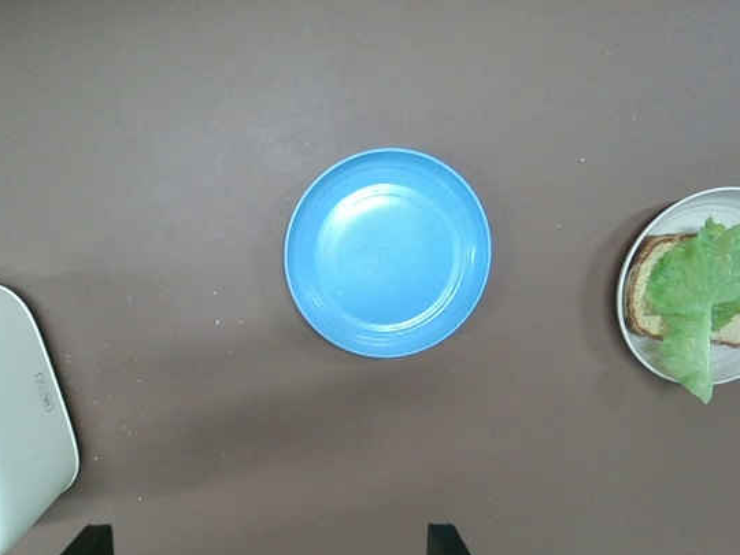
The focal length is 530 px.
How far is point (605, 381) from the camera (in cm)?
56.0
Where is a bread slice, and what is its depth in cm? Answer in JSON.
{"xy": [644, 322], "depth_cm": 52.3}
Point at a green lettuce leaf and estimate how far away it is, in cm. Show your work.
Position in the image: (692, 288)
Edges: (668, 372), (717, 224)
Size in the image = √((717 − 668)² + (372 − 224)²) = 156 px
Physical size ≈ 14.4 cm
Depth = focal length × physical size ÷ size in the image = 530 × 14.4 ÷ 156 = 48.9 cm
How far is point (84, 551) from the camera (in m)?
0.13
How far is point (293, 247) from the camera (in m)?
0.51
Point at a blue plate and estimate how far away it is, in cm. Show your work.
Position in the image: (388, 236)
Edges: (313, 327), (463, 178)
Size in the image = √((463 − 313)² + (327 − 178)²) = 211 px
Physical size ≈ 19.8 cm
Depth = focal length × physical size ÷ size in the image = 530 × 19.8 ÷ 211 = 49.7 cm
